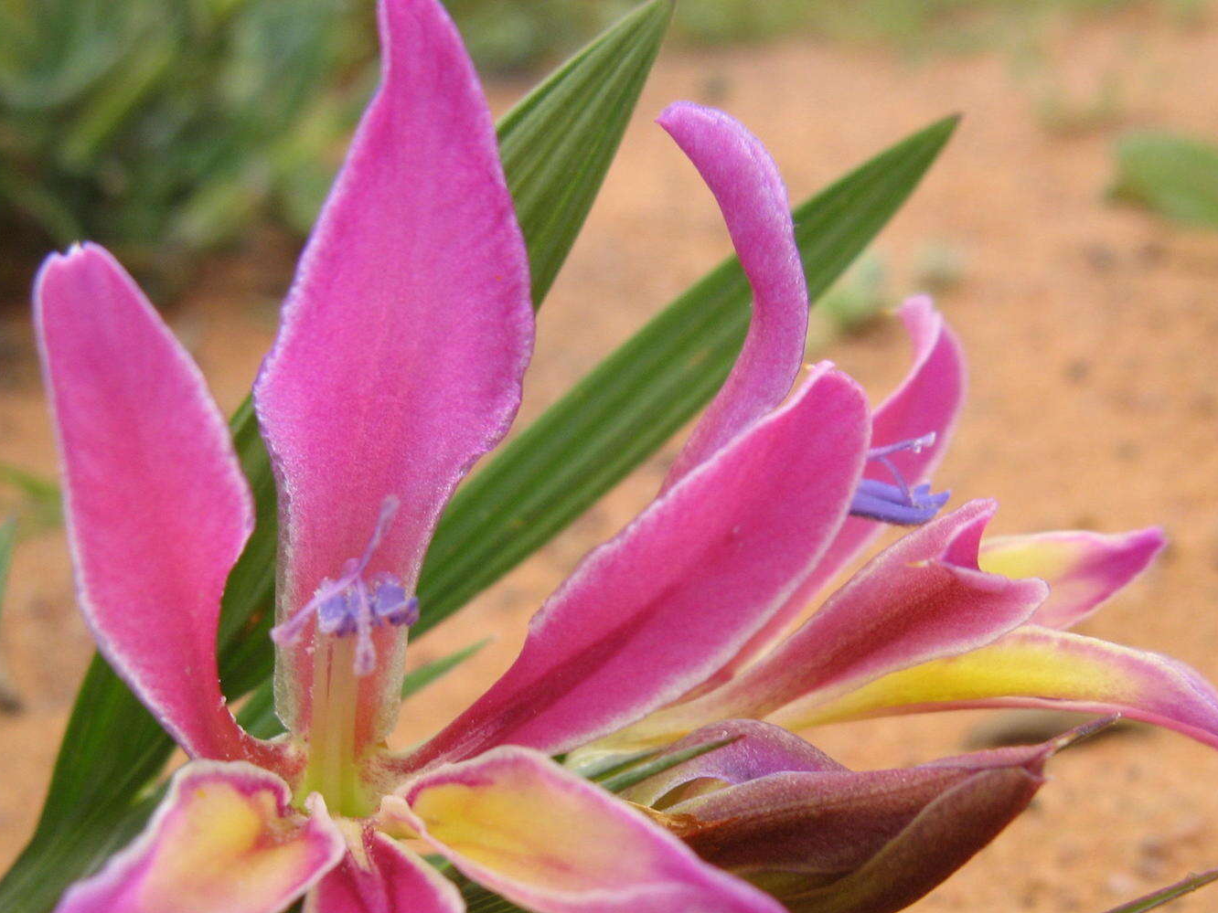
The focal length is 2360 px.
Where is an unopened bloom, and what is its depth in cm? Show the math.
Location: (838, 819)
Opposite edges: (627, 792), (1024, 811)
Apparent size = sqrt((1024 - 627)**2 + (811 - 792)**2) = 397 px
Actual size ~ 2.8 cm
Distance from the camera = focal length * actual size / apparent size = 2360 * 2.8 / 397 = 16.6 cm
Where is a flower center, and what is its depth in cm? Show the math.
Location: (343, 671)
Opposite edges: (332, 812), (384, 502)
Apparent size = sqrt((384 - 332)**2 + (812 - 502)**2) = 314 px
Actual size ~ 2.3 cm
Distance from the camera = focal length * actual size / apparent size = 2360 * 2.3 / 314 = 17.3 cm
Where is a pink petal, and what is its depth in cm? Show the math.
Location: (143, 494)
Opposite edges: (86, 244), (207, 757)
Apparent size = sqrt((207 - 86)**2 + (757 - 244)**2) = 527 px
Actual size ~ 3.5 cm
Distance from the camera = focal length * actual size / apparent size = 2360 * 3.5 / 527 = 15.7 cm
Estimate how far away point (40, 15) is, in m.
0.51
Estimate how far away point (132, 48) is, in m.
0.51
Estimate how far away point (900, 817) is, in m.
0.17
